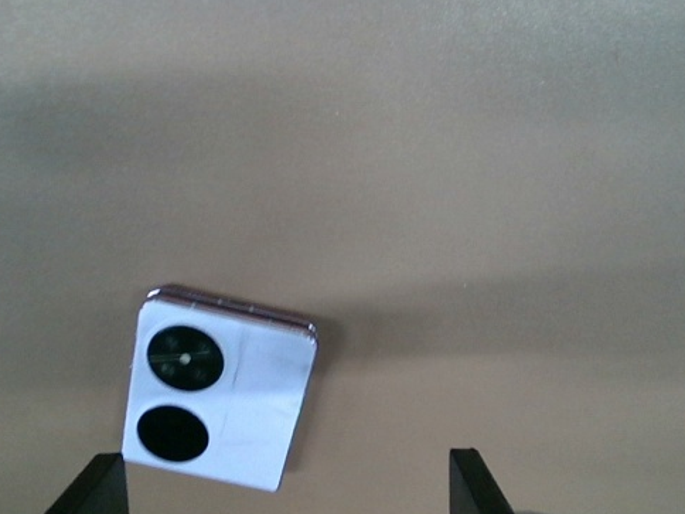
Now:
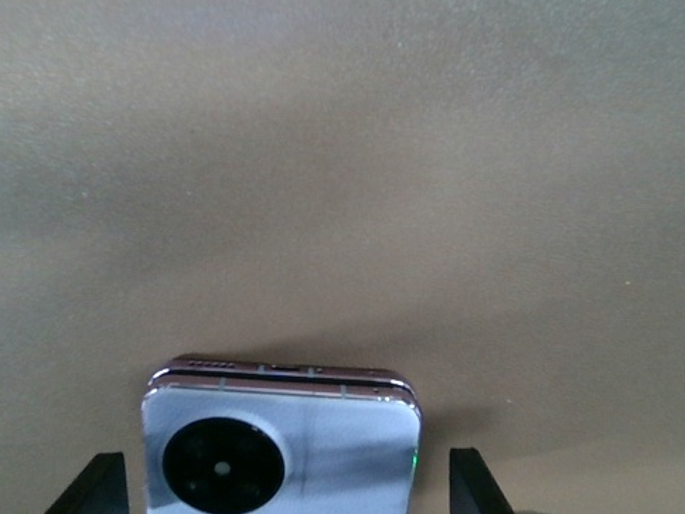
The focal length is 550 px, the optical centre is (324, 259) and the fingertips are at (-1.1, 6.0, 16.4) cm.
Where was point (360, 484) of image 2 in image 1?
[271, 385]
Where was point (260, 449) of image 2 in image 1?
[210, 351]
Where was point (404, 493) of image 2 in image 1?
[300, 395]
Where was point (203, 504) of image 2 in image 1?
[168, 381]
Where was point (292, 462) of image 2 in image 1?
[229, 363]
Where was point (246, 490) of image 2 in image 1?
[198, 376]
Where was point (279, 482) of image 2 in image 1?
[219, 375]
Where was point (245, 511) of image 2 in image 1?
[195, 390]
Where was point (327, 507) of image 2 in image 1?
[248, 397]
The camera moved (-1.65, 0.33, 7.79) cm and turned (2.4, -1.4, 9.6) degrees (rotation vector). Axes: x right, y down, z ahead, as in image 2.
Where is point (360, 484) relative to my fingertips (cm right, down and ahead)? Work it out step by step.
Match in image 1: (271, 385)
Lens distortion: small
Corrected for the turn = (271, 385) rotated by (-2.4, 1.4, -9.6) degrees = (308, 415)
Shift in y = 415 − 484 = -69 px
Pixels from centre = 415 − 259 = 156 px
Depth = (focal length × move down − pixels from centre × move ahead) / shift = (550 × 0.33 − 156 × 7.79) / (-69) = (181.5 − 1215.24) / (-69) = -1033.74 / (-69) = 15.0 cm
Right of the camera = (x − centre x) × depth / focal length = (360 − 324) × 15.0 / 550 = 1.0 cm
Down from the camera = (y − centre y) × depth / focal length = (484 − 259) × 15.0 / 550 = 6.1 cm
Offset = (right, down, depth) − fingertips = (1.0, 6.1, 15.0) − (-1.1, 6.0, 16.4) = (2.1, 0.1, -1.4) cm
Between the fingers? maybe
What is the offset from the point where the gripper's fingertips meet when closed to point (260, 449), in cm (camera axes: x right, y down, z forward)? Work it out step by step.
Match in image 1: (210, 351)
Lens distortion: small
Corrected for the turn = (210, 351) rotated by (-2.4, 1.4, -9.6) degrees = (242, 391)
Shift in y = 391 − 449 = -58 px
Pixels from centre = 391 − 259 = 132 px
Depth = (focal length × move down − pixels from centre × move ahead) / shift = (550 × 0.33 − 132 × 7.79) / (-58) = (181.5 − 1028.28) / (-58) = -846.78 / (-58) = 14.6 cm
Right of the camera = (x − centre x) × depth / focal length = (260 − 324) × 14.6 / 550 = -1.7 cm
Down from the camera = (y − centre y) × depth / focal length = (449 − 259) × 14.6 / 550 = 5.0 cm
Offset = (right, down, depth) − fingertips = (-1.7, 5.0, 14.6) − (-1.1, 6.0, 16.4) = (-0.6, -1.0, -1.8) cm
Between the fingers? maybe
